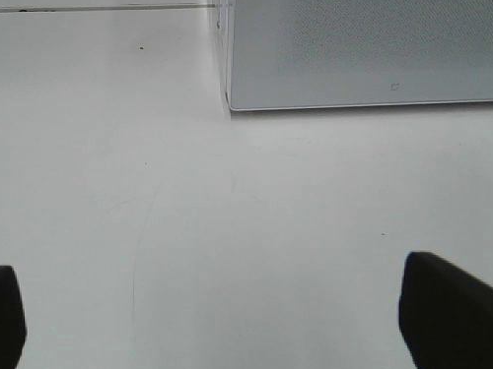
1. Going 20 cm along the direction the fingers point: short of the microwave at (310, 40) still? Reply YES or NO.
YES
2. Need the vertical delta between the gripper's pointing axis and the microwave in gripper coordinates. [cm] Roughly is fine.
Up 4 cm
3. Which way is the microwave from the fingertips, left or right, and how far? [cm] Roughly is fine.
Right 10 cm
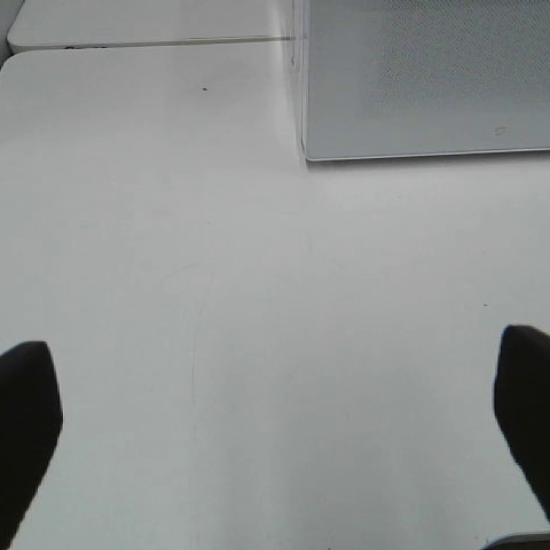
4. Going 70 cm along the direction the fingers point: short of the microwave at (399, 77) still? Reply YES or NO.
NO
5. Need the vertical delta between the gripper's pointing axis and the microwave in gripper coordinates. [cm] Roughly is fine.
Up 4 cm
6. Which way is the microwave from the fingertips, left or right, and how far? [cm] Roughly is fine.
Right 11 cm
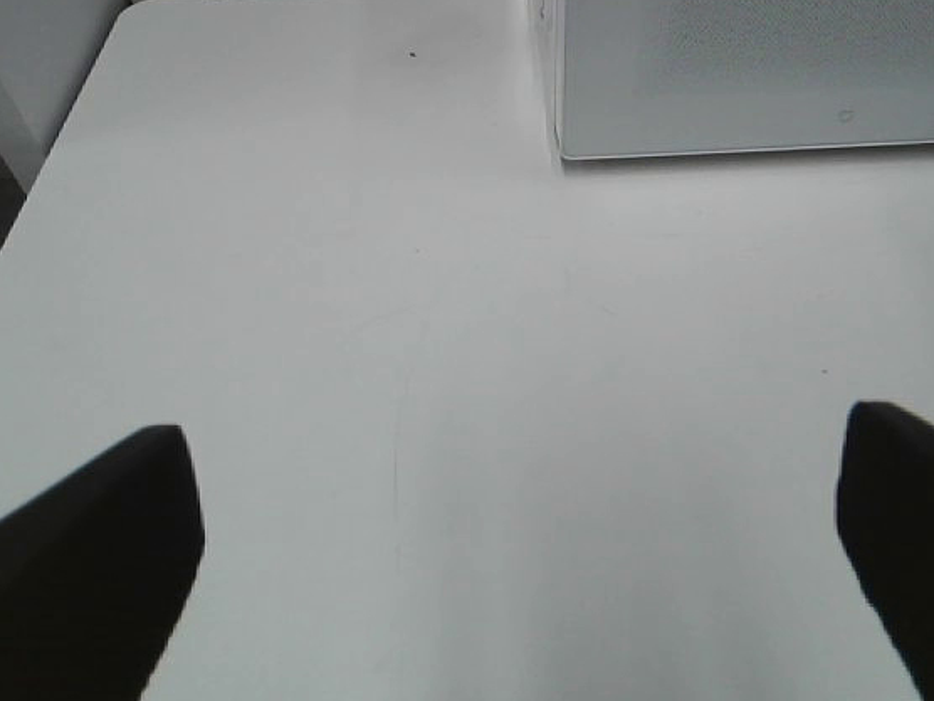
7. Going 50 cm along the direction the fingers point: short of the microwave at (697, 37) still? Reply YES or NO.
NO
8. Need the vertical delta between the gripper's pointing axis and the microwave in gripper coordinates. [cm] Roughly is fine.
Up 4 cm
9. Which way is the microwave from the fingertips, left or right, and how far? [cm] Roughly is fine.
Right 11 cm
